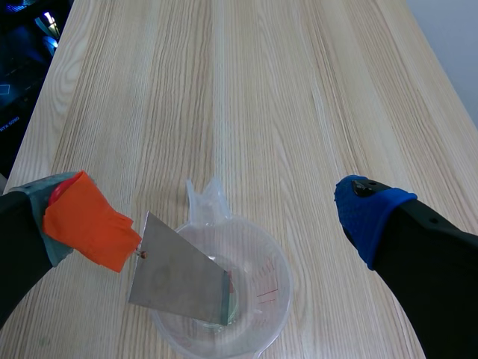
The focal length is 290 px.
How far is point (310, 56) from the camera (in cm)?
44.4
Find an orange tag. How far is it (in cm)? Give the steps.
Location: (82, 221)
Opposite edges: (59, 197), (125, 260)
Span in the image = √((125 − 59)² + (260 − 197)²) = 91 px
Real span ≈ 2.7 cm
Depth = focal length × real span / span in the image = 290 × 2.7 / 91 = 8.6 cm
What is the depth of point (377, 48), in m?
0.48
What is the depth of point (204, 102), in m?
0.37
